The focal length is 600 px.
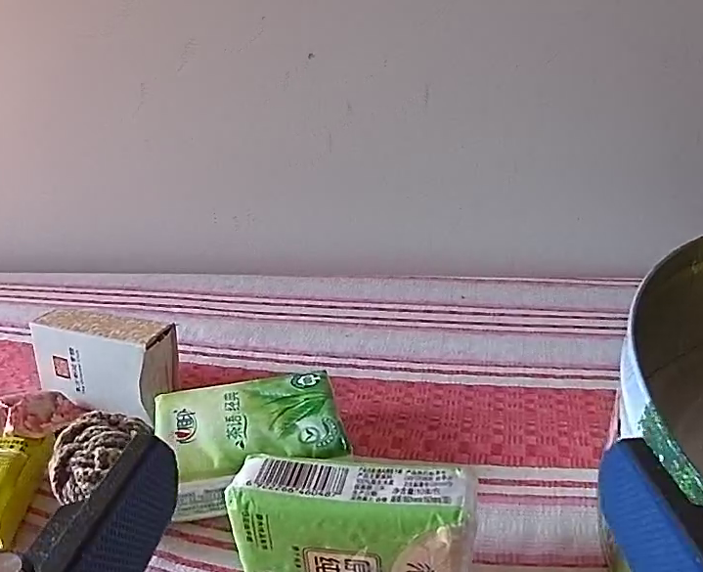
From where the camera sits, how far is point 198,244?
1.324 ft

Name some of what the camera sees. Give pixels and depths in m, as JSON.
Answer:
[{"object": "woven coil", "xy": [90, 457], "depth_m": 0.189}, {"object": "white box", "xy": [101, 359], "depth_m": 0.255}, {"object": "green tissue pack", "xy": [355, 534], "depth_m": 0.150}, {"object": "pink wrapper", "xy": [8, 409], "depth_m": 0.231}]

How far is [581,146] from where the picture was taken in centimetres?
32.5

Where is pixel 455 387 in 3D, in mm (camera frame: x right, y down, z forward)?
(48, 47, 272)

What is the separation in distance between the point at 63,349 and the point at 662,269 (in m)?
0.27

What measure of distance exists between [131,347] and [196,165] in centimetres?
16.7

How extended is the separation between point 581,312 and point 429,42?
17.4cm

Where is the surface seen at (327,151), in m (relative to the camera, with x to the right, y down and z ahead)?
(-0.015, -0.081, 0.357)

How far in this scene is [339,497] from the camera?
0.509 ft

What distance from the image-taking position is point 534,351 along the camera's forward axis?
0.29 meters

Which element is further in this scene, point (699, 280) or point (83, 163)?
point (83, 163)

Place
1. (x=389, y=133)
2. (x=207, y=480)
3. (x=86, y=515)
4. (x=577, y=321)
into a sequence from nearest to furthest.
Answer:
(x=86, y=515)
(x=207, y=480)
(x=577, y=321)
(x=389, y=133)

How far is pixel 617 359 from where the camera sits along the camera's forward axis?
0.911 ft

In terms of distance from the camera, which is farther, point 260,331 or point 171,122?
point 171,122

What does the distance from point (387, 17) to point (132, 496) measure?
11.64 inches

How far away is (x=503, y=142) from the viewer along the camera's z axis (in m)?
0.33

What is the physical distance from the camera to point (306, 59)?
33.3 cm

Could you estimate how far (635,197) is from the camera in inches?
13.06
